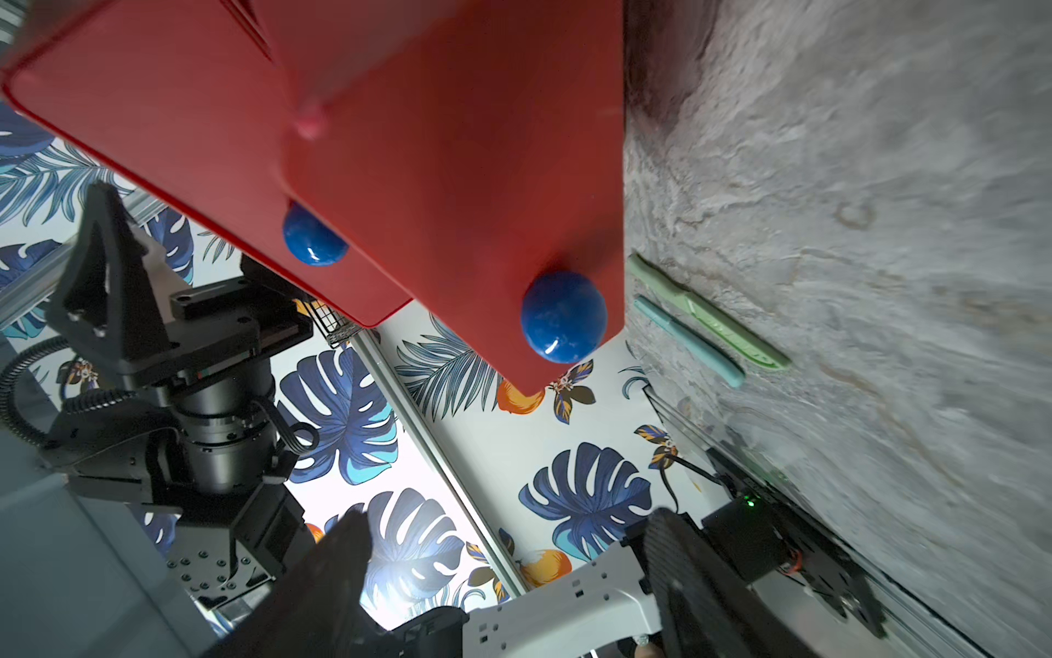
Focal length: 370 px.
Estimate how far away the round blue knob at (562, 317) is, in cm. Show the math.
Physical span ~ 3.0 cm
Opposite edges: (521, 317), (607, 317)
Apparent span = 607 - 521 = 86 px
Depth = focal length * physical span / apparent span = 370 * 3.0 / 86 = 12.9 cm
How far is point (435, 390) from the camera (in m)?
0.666
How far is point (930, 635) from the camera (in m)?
0.235
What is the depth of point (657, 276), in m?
0.326
